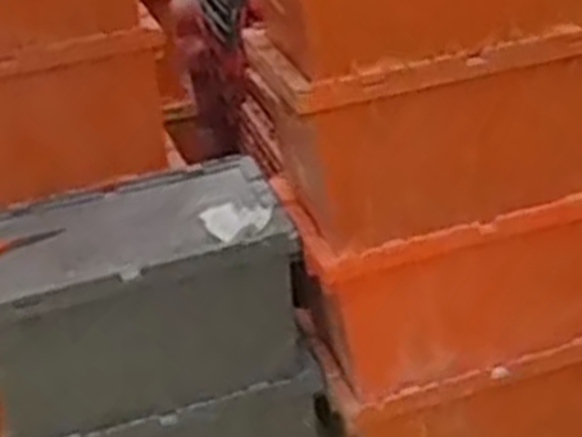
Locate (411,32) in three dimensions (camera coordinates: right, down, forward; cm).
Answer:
(20.6, -31.6, 173.1)

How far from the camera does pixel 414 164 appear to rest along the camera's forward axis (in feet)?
5.769

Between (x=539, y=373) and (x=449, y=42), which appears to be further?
(x=539, y=373)

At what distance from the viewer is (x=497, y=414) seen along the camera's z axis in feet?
6.741

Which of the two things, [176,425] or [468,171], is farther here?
[176,425]

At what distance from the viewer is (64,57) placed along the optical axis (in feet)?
6.695

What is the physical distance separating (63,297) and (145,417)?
33.3cm

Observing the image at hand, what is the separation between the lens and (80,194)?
220.5cm

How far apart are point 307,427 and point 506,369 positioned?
43.6 cm

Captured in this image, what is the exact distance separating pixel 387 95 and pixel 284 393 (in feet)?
2.344

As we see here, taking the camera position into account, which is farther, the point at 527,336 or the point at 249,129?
the point at 249,129

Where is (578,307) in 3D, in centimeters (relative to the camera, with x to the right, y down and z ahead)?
(58.0, 18.1, 203.4)

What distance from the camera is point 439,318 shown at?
1.909 meters

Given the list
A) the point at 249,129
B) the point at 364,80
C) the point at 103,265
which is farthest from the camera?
the point at 249,129

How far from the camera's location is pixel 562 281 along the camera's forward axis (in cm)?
199.0

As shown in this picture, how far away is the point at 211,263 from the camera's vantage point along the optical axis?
1888 millimetres

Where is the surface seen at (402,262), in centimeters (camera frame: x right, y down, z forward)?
(19.9, 7.8, 181.9)

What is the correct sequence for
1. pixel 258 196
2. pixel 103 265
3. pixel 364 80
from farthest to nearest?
pixel 258 196 → pixel 103 265 → pixel 364 80

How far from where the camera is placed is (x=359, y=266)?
1.801 m

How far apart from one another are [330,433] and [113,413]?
19.37 inches

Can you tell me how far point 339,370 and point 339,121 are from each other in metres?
0.569

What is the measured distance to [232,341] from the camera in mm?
1999

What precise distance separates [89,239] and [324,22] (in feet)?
2.196
